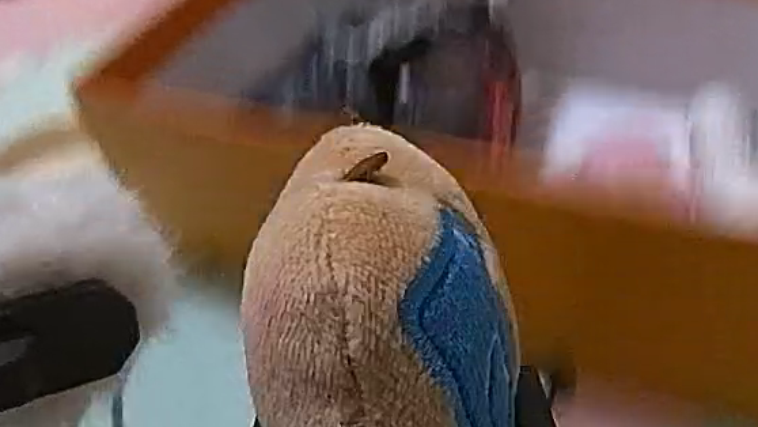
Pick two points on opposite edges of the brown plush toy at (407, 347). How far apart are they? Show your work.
Actual size ≈ 3.1 cm
Edges: (248, 364), (514, 336)
Apparent size = sqrt((514 - 248)^2 + (364 - 336)^2) = 267 px
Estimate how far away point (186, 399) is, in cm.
23.1
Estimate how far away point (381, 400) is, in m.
0.083
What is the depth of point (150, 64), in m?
0.280
